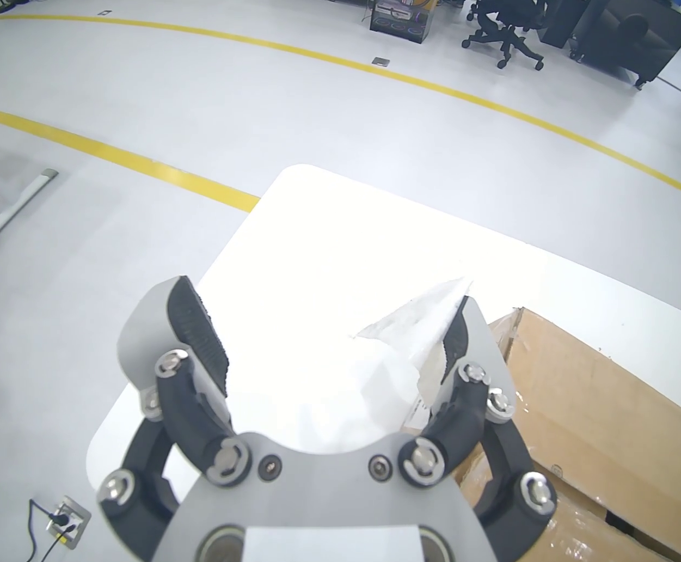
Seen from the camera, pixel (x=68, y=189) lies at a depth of 116.4 centimeters.
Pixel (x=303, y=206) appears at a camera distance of 46.8 centimeters.
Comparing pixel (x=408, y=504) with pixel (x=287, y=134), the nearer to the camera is pixel (x=408, y=504).
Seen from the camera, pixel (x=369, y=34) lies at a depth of 204.6 centimeters.
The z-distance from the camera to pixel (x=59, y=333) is 87.8 centimeters.
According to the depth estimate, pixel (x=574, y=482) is 17.4 centimeters from the camera.
